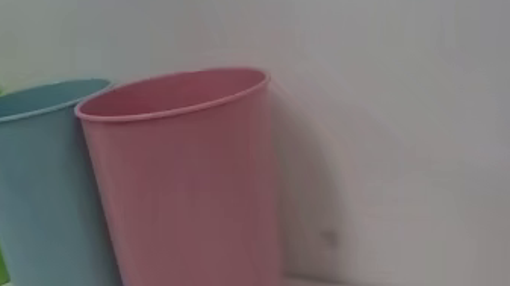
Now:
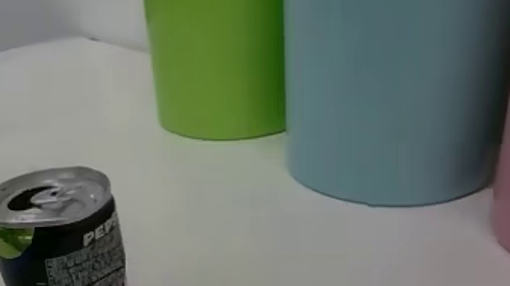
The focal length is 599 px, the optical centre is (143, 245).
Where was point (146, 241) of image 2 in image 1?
out of view
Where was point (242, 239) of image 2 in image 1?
out of view
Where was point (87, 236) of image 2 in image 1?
out of view
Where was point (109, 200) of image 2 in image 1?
out of view
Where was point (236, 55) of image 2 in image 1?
out of view
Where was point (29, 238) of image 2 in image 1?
out of view
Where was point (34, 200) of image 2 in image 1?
out of view
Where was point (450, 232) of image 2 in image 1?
out of view
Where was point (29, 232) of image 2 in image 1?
out of view
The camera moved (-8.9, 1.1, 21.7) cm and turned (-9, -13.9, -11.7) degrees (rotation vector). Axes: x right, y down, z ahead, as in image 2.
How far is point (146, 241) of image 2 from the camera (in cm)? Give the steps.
Same point in image 1: out of view, so can't triangulate
Depth ~ 40.1 cm
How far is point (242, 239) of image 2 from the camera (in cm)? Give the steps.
Same point in image 1: out of view, so can't triangulate
Depth ~ 39.0 cm
